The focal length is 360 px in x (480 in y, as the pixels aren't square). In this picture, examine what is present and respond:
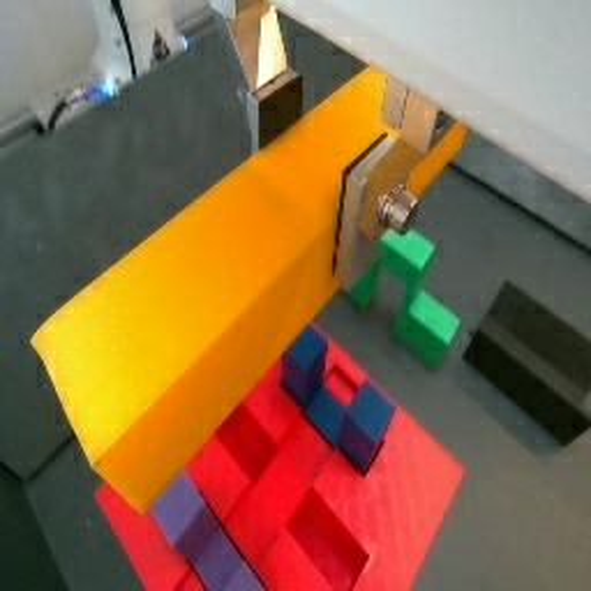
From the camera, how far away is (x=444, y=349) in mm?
392

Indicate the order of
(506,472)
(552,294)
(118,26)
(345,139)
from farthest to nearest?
(118,26) > (552,294) > (506,472) > (345,139)

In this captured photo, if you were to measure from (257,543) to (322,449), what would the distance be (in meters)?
0.083

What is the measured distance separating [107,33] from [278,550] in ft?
1.811

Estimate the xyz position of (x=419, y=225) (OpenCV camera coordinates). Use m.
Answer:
(0.190, -0.080, 0.525)

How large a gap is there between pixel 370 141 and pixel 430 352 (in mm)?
300

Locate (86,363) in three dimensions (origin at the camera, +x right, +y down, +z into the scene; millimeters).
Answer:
(-58, 14, 102)

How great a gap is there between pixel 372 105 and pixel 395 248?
0.725 ft

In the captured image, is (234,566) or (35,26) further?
(35,26)

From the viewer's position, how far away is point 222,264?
0.121 meters

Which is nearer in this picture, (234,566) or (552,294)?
(234,566)

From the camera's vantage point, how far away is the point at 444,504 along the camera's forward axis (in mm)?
303

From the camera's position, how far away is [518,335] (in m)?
0.429

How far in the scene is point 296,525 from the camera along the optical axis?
1.108ft

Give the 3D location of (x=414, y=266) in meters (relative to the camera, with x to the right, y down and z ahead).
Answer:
(0.128, -0.024, 0.367)

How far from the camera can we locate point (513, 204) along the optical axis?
541 millimetres

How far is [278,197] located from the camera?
0.450ft

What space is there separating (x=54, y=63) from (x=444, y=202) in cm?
73.6

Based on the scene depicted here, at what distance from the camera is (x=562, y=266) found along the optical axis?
48.5 cm

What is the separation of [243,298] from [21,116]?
0.795 meters

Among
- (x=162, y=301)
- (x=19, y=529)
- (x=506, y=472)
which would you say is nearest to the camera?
(x=162, y=301)

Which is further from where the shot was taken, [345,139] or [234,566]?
[234,566]

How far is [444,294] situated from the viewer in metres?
0.468
